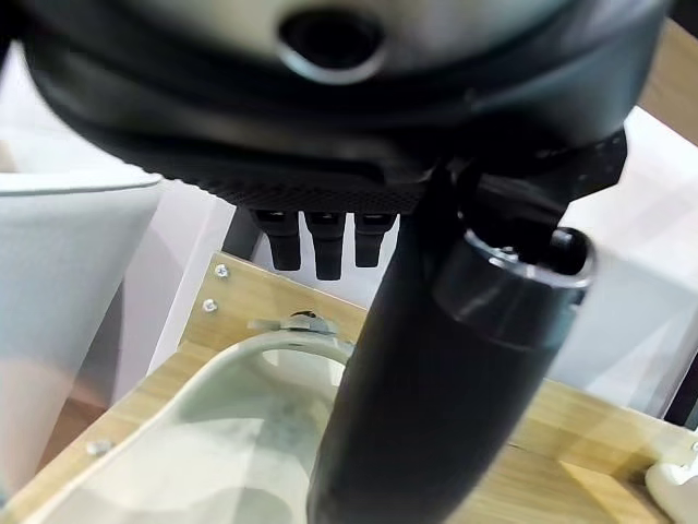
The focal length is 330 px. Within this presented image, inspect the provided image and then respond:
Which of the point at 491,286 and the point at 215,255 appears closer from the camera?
the point at 491,286

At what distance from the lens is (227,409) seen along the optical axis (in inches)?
7.11

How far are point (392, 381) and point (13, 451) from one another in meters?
0.588

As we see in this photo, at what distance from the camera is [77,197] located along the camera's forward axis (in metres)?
0.354

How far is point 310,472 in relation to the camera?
16.7cm

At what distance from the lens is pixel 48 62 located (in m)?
0.042

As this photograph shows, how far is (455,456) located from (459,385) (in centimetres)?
1.7

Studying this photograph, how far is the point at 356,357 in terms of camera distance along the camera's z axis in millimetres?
76

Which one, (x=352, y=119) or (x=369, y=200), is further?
(x=369, y=200)

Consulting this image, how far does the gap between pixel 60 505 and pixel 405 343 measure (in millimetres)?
148

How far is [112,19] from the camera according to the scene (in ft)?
0.118

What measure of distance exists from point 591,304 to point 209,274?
0.387 meters

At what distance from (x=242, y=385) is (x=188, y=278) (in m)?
0.138

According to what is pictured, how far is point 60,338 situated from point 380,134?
1.739ft

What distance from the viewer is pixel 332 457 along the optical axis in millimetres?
81

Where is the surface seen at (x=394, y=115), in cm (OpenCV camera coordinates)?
(0.4, -2.3, 4.7)

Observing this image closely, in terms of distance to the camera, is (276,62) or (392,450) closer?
(276,62)

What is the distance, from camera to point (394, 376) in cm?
6.5

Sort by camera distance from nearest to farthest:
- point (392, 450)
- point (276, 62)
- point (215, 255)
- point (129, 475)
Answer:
point (276, 62) → point (392, 450) → point (129, 475) → point (215, 255)

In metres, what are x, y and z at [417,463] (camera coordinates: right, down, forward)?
(0.011, 0.038, 0.067)

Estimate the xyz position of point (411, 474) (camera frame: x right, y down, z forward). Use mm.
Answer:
(10, 41, 68)

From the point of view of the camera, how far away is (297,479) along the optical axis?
163 millimetres

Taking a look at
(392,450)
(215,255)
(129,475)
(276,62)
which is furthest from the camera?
(215,255)
